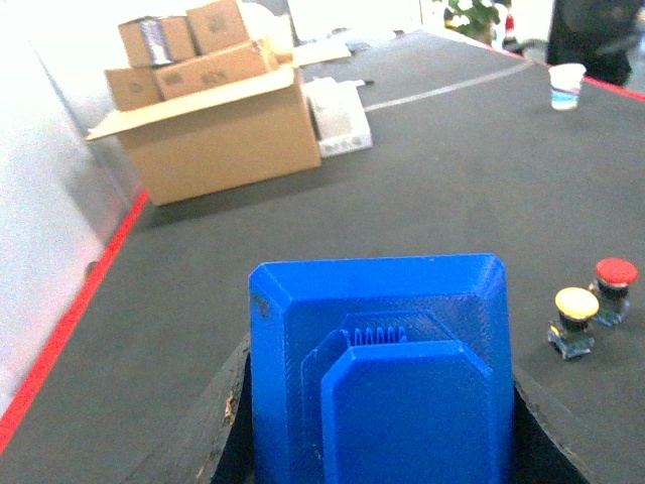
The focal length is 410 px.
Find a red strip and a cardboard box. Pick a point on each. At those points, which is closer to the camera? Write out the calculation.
Red strip: at (23, 393), depth ≈ 65.1 cm
Cardboard box: at (155, 40), depth ≈ 93.3 cm
Compare the depths: 65.1 < 93.3
Closer: red strip
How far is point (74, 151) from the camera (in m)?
0.969
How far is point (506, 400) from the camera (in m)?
0.072
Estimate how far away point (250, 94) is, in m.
0.838
